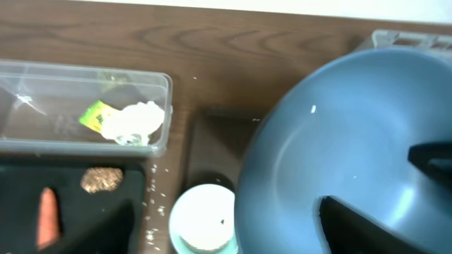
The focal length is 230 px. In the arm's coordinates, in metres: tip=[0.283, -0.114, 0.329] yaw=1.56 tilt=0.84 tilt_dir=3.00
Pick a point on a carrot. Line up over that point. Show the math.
Carrot: at (47, 219)
Where the gripper would land: (198, 215)
Offset right in the picture: about -0.232 m
Offset up in the picture: about -0.011 m
Picture right, in the arm's axes = (cos(yaw), sin(yaw)) = (cos(1.56), sin(1.56)) = (0.011, 1.000)
Picture up, in the arm's axes = (-sin(yaw), cos(yaw)) = (-1.000, 0.011)
Move = offset right * picture right + offset up * picture up = -0.232 * (0.011, 1.000) + (-0.011) * (-1.000, 0.011) = (0.008, -0.232) m
Target = tip + move = (0.283, -0.114) + (0.008, -0.232) = (0.291, -0.346) m
Length of the move = sqrt(0.008^2 + (-0.232)^2) = 0.232 m
Lined up before the move (within 0.02 m)? 0.232 >= 0.02, so no
